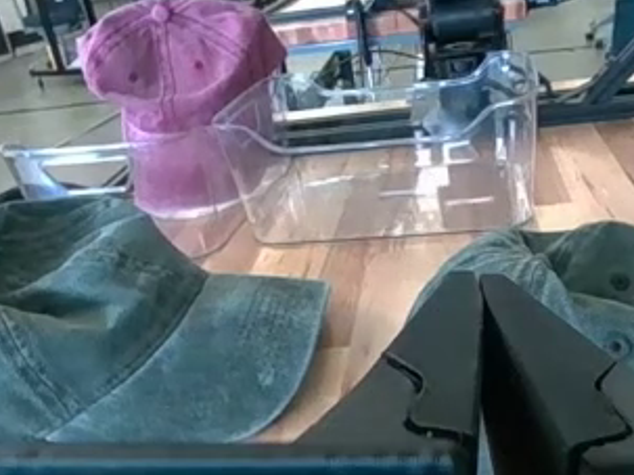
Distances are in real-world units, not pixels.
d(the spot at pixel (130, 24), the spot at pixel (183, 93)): 8.1 cm
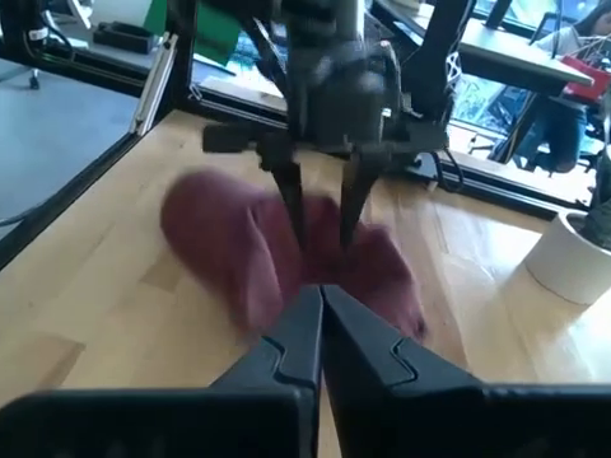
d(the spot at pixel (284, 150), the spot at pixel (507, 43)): 119.0 cm
